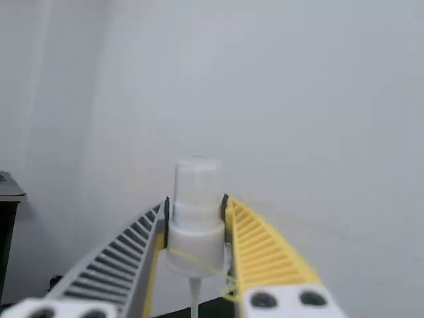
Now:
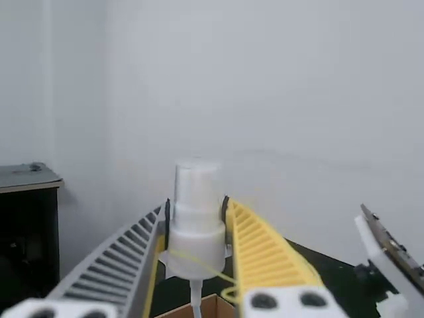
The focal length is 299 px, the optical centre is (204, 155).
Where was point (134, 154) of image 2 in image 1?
[105, 182]
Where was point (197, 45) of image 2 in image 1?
[187, 88]
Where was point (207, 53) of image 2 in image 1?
[195, 98]
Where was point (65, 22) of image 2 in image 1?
[57, 40]
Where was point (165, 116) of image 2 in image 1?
[144, 150]
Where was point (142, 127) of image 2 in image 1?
[117, 156]
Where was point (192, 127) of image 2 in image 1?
[169, 166]
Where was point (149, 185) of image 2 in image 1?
[115, 217]
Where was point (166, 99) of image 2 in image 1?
[148, 133]
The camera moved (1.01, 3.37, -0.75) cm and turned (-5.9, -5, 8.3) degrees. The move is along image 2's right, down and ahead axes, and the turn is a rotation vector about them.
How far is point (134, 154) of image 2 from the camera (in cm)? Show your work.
Same point in image 1: (105, 182)
Lens distortion: small
Corrected for the turn = (105, 182) rotated by (5.9, 5, -8.3) degrees = (136, 163)
Shift in y = 163 − 154 = 9 px, too small to triangulate
Depth by eye ≈ 111.9 cm
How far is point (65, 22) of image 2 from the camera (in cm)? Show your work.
Same point in image 1: (57, 40)
Lens distortion: small
Corrected for the turn = (57, 40) rotated by (5.9, 5, -8.3) degrees = (66, 30)
Shift in y = 30 − 22 = 8 px, too small to triangulate
Depth by eye ≈ 114.7 cm
